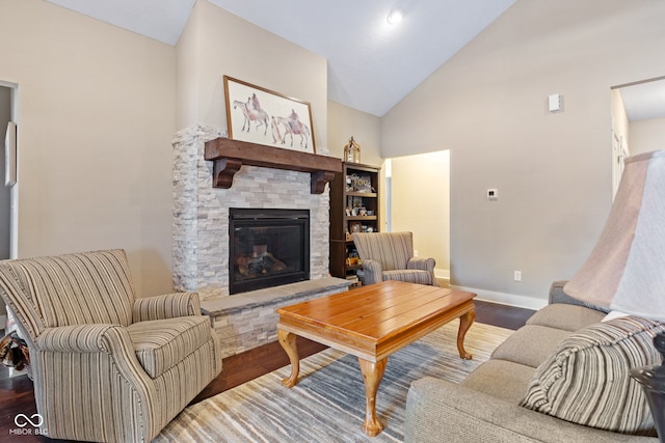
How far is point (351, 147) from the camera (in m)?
4.848
